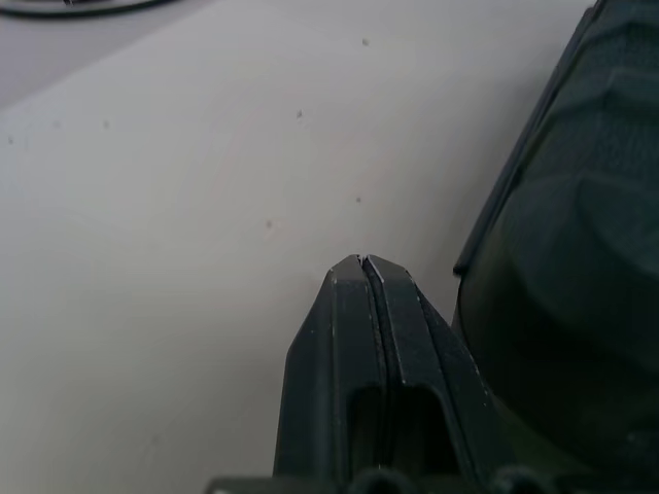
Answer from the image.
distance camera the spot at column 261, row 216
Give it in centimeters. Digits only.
15.1
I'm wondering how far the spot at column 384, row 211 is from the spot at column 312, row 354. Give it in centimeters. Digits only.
8.9
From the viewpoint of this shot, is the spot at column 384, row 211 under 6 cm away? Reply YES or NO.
NO
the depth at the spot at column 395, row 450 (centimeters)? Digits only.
6.4
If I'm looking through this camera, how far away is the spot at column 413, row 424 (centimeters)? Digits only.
6.1
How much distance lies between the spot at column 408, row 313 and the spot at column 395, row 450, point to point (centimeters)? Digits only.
2.2
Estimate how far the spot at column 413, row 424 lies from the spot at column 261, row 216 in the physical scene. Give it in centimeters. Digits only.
10.5
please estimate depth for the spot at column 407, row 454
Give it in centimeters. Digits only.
6.3
